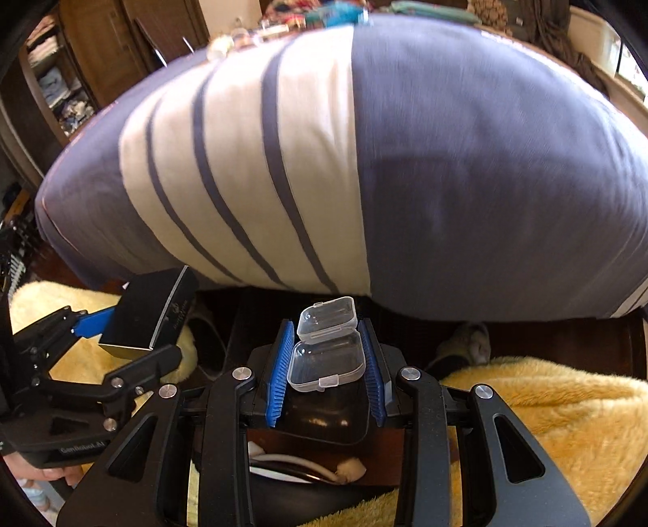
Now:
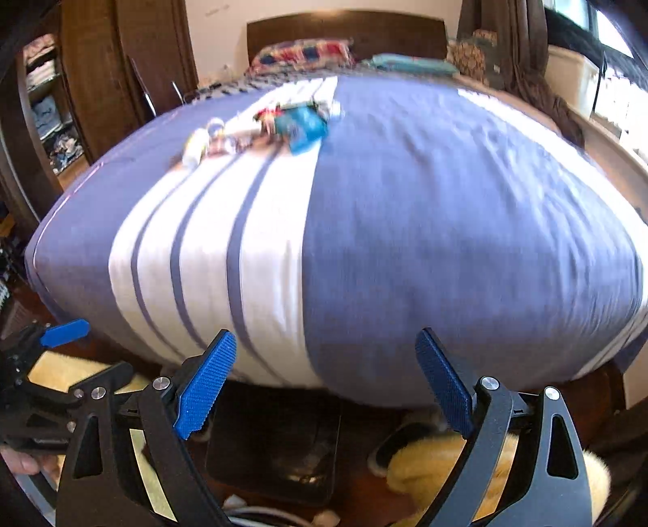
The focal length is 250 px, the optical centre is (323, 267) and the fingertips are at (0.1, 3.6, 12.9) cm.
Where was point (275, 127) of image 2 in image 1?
[305, 20]
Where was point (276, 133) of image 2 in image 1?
[307, 24]
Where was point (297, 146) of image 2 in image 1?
[331, 23]
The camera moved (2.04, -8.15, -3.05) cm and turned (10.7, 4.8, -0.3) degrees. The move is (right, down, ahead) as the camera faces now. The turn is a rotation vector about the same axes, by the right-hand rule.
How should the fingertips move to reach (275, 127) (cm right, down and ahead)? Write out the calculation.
Same point in image 1: (305, 20)
Lens distortion: too large to triangulate
Depth: about 25.5 cm
Right of the camera: about -5.6 cm
Down from the camera: about -16.2 cm
From the fingertips = (right, down, depth) - fingertips = (-5.6, -16.2, 25.5) - (0.1, 3.6, 12.9) = (-5.7, -19.8, 12.6) cm
Between the fingers? no
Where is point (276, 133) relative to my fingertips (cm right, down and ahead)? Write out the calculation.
Same point in image 1: (307, 24)
Lens distortion: too large to triangulate
Depth: about 25.7 cm
Right of the camera: about -5.4 cm
Down from the camera: about -15.5 cm
From the fingertips = (right, down, depth) - fingertips = (-5.4, -15.5, 25.7) - (0.1, 3.6, 12.9) = (-5.5, -19.1, 12.8) cm
Between the fingers? no
